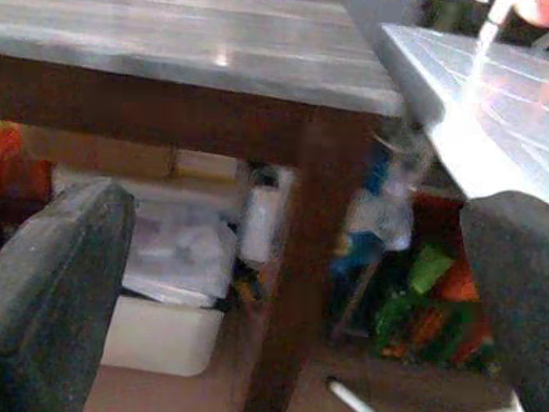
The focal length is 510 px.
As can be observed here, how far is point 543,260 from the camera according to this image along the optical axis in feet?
0.255

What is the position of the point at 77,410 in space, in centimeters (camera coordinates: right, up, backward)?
(-3.0, -3.1, -7.7)

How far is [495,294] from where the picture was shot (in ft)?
0.305

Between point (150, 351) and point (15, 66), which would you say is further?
point (150, 351)

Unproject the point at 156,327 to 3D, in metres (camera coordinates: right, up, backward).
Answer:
(-0.210, -0.216, -0.901)

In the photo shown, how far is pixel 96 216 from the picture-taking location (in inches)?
3.17

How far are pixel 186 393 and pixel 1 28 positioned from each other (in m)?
0.765

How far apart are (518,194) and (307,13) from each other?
59.1cm

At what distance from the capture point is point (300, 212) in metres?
0.504

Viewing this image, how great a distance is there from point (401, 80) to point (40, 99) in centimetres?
39.5

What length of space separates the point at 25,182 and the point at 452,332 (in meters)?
0.934

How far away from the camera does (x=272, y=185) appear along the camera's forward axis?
102.2 cm

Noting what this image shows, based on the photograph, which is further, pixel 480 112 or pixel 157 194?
pixel 157 194

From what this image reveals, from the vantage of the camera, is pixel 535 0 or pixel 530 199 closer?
pixel 530 199

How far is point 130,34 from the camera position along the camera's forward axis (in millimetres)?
426

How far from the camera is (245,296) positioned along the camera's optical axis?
3.501 feet

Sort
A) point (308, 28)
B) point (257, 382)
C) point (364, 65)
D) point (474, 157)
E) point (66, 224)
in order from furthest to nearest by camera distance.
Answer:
1. point (257, 382)
2. point (308, 28)
3. point (364, 65)
4. point (474, 157)
5. point (66, 224)

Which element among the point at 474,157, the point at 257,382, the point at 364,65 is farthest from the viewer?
the point at 257,382

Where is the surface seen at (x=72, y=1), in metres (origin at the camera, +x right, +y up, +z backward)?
(-0.201, 0.204, -0.481)

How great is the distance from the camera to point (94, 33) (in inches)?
16.23

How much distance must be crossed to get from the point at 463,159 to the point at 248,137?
18.4 cm

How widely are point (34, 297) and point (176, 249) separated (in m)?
0.849

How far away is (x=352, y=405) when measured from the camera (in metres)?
0.932
